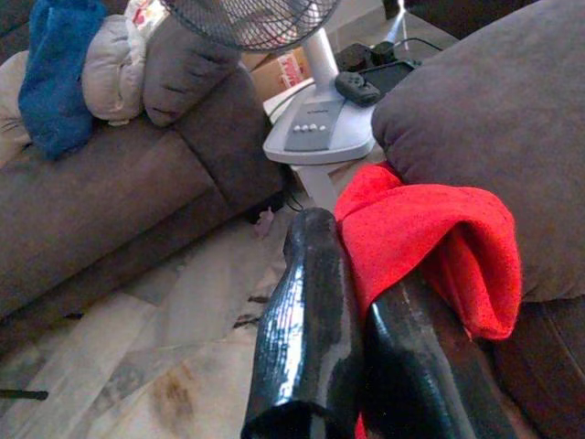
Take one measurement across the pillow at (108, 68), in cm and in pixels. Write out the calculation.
True span ≈ 14.0 cm
Endpoints: (84, 67), (143, 71)
Span in the image = √((143 − 84)² + (71 − 67)²) = 59 px
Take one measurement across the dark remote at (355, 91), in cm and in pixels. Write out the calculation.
True span ≈ 4.7 cm
Endpoints: (350, 100), (364, 79)
Span in the image = √((364 − 350)² + (100 − 79)²) = 25 px
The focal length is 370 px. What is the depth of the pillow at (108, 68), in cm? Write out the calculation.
Depth = focal length × true span / span in the image = 370 × 14.0 / 59 = 87.8 cm
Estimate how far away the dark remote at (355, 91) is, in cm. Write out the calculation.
Depth = focal length × true span / span in the image = 370 × 4.7 / 25 = 69.6 cm
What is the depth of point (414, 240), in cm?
6.3
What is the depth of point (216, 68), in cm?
83.9
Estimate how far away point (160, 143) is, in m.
0.921
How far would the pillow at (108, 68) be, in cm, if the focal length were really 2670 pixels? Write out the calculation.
Depth = focal length × true span / span in the image = 2670 × 14.0 / 59 = 633.6 cm
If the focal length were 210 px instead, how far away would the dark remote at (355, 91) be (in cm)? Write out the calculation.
Depth = focal length × true span / span in the image = 210 × 4.7 / 25 = 39.5 cm
